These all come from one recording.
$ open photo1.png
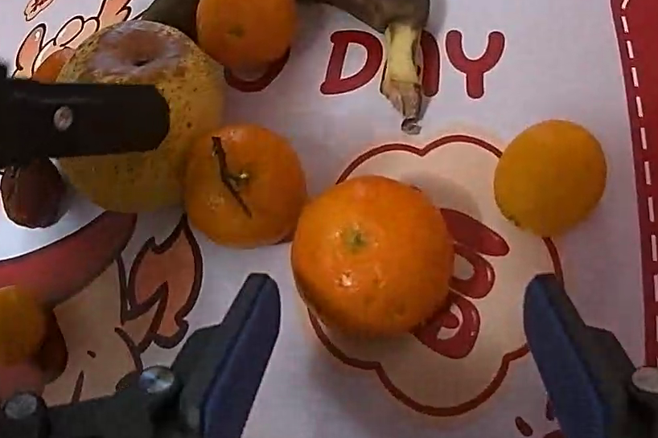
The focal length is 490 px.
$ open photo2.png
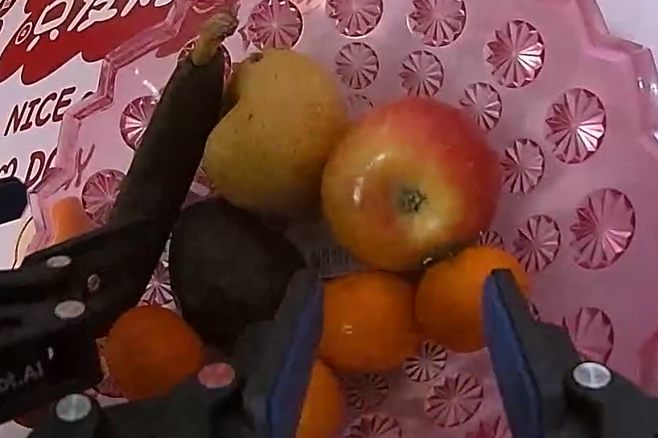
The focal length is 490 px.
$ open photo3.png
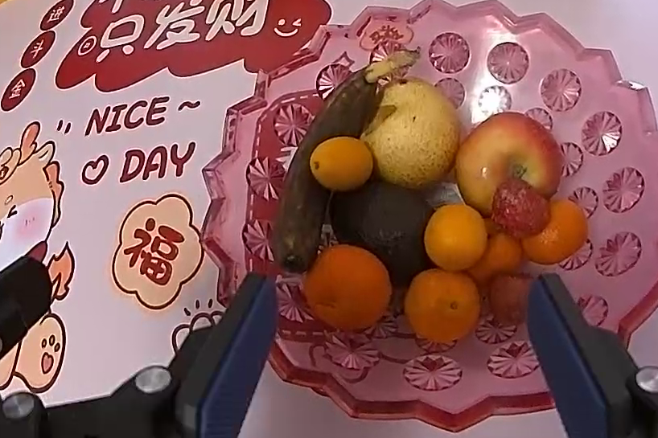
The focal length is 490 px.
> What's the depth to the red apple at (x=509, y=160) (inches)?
10.8 inches
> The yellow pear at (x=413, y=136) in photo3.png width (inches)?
2.1 inches
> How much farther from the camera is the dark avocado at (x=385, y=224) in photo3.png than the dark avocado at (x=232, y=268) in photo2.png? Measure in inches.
3.8 inches
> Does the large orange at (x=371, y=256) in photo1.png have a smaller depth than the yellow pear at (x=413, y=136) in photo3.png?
Yes
